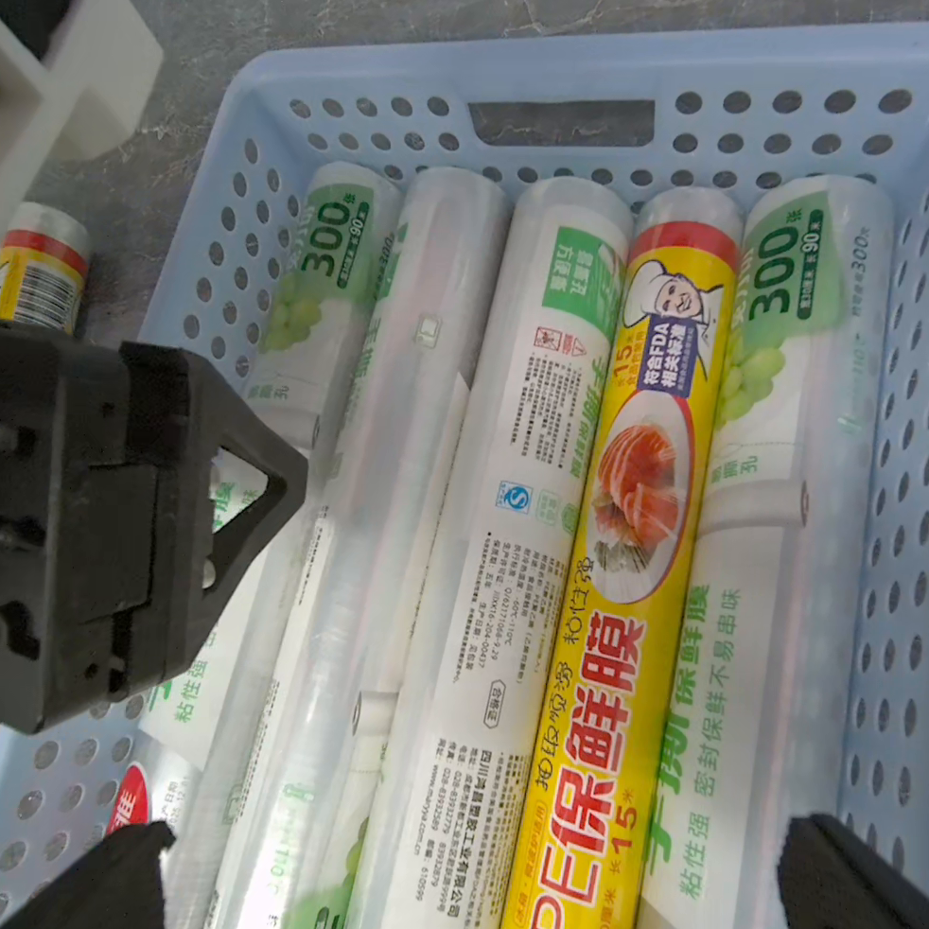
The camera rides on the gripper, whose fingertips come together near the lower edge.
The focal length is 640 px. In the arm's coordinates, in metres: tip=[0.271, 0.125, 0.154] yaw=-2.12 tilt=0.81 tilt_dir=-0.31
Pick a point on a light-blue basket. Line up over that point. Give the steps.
Light-blue basket: pixel (882, 99)
Going straight down, the gripper lands at: (557, 803)
Gap right in the image ≈ 0.111 m
Gap up in the image ≈ 0.192 m
Image right, in the arm's axes = (cos(yaw), sin(yaw)) = (cos(-2.12), sin(-2.12)) = (-0.522, -0.853)
Image up, in the arm's axes = (-sin(yaw), cos(yaw)) = (0.853, -0.522)
Move = gap right × image right + gap up × image up = 0.111 × (-0.522, -0.853) + 0.192 × (0.853, -0.522) = (0.106, -0.195) m
Goal = tip + move = (0.271, 0.125) + (0.106, -0.195) = (0.377, -0.070) m
Length of the move = √(0.106² + (-0.195)²) = 0.222 m
Lined up before moving (within 0.02 m)? 0.222 ≥ 0.02, so no
